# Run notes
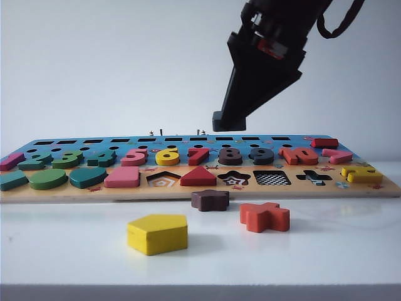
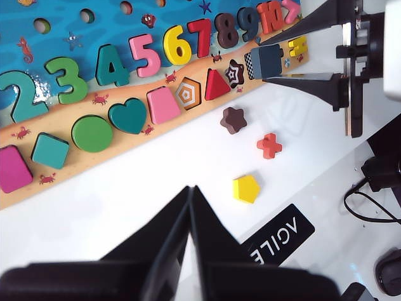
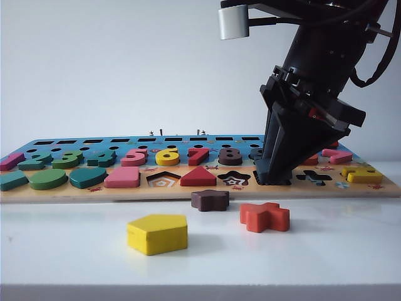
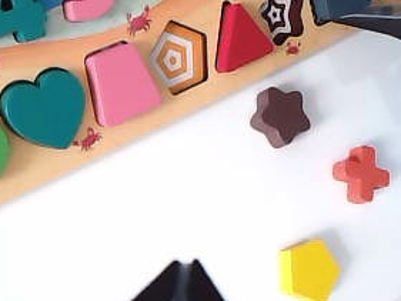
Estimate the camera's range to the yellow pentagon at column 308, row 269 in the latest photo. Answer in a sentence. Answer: The distance between the lens and the yellow pentagon at column 308, row 269 in the latest photo is 0.327m.
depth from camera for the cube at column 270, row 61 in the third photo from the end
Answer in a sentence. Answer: The cube at column 270, row 61 in the third photo from the end is at a depth of 0.287m.
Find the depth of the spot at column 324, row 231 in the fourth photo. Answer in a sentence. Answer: The range from the camera to the spot at column 324, row 231 in the fourth photo is 0.349m.
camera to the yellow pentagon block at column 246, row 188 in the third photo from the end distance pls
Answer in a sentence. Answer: From the lens, the yellow pentagon block at column 246, row 188 in the third photo from the end is about 0.330m away.
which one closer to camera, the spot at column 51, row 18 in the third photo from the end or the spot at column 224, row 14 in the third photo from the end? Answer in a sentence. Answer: Of the spot at column 51, row 18 in the third photo from the end and the spot at column 224, row 14 in the third photo from the end, the lower depth value goes to the spot at column 51, row 18 in the third photo from the end.
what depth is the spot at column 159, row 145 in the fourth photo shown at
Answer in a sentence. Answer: Relative to the camera, the spot at column 159, row 145 in the fourth photo shown sits at a depth of 0.313m.
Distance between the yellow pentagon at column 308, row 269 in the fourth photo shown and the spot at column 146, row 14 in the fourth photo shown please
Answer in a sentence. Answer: The real-world distance between the yellow pentagon at column 308, row 269 in the fourth photo shown and the spot at column 146, row 14 in the fourth photo shown is approximately 0.149m.
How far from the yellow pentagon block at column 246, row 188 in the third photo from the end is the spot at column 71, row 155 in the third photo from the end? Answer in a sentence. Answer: Taking depth into account, the spot at column 71, row 155 in the third photo from the end and the yellow pentagon block at column 246, row 188 in the third photo from the end are 0.186m apart.
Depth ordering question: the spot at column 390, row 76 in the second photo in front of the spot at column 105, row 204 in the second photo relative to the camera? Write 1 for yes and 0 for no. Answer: 1
